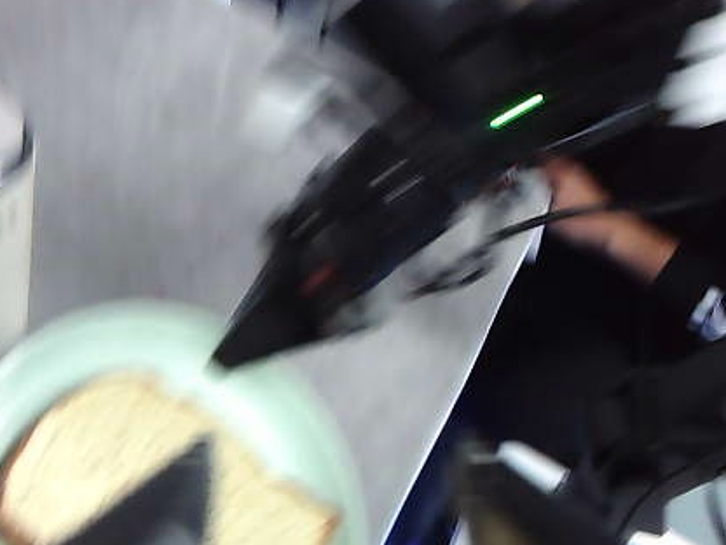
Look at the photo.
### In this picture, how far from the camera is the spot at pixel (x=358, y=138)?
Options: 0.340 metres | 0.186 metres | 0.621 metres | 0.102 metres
0.340 metres

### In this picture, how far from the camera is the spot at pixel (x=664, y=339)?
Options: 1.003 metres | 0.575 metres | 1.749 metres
1.003 metres

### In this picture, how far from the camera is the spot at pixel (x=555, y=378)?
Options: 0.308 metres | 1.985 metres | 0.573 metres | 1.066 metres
1.066 metres

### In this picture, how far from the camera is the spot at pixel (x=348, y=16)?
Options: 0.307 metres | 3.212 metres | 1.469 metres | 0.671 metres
0.307 metres

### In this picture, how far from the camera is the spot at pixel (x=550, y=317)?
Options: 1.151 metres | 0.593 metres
1.151 metres

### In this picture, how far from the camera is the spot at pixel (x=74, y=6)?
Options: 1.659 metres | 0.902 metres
0.902 metres

